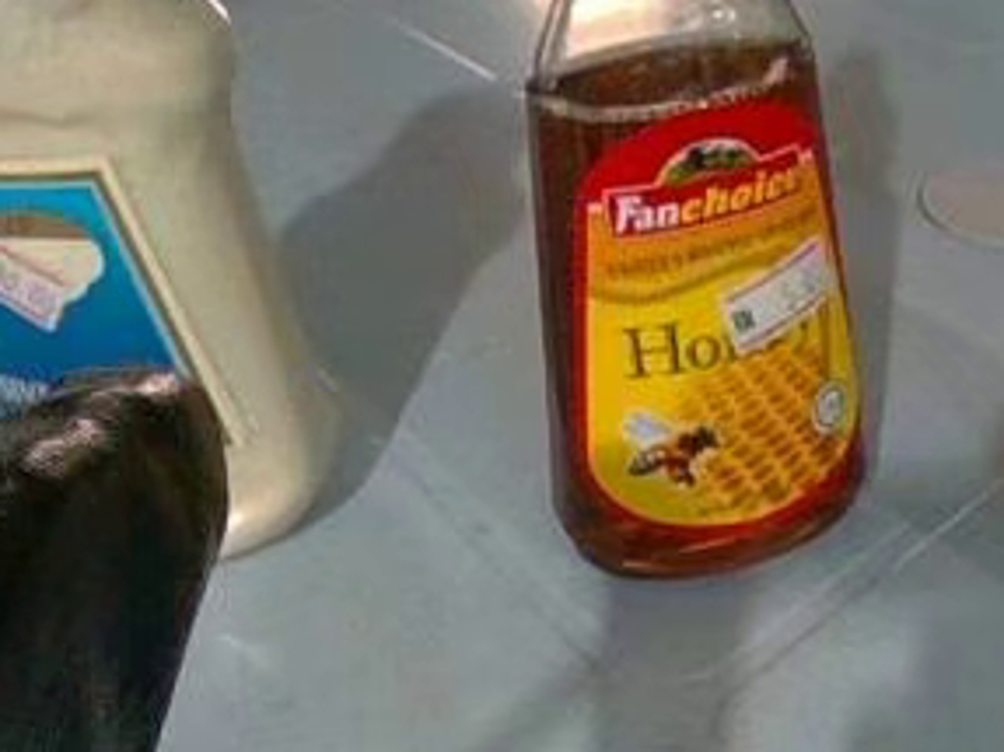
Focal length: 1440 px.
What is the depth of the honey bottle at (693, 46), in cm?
21.9
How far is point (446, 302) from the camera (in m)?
0.34
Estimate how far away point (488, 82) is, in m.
0.46
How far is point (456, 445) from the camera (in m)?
0.29
